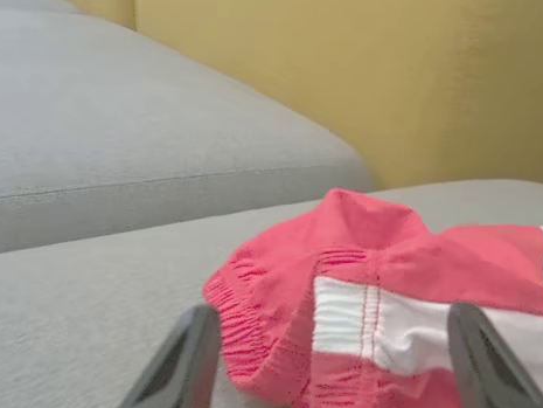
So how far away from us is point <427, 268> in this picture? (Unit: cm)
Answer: Approximately 15.3cm
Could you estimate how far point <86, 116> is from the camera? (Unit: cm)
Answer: Approximately 67.0cm
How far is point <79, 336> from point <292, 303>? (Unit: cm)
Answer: Approximately 10.9cm
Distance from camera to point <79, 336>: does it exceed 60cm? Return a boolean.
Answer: False
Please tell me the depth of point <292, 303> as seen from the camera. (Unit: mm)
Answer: Approximately 222mm
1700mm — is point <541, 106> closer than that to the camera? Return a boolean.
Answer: True
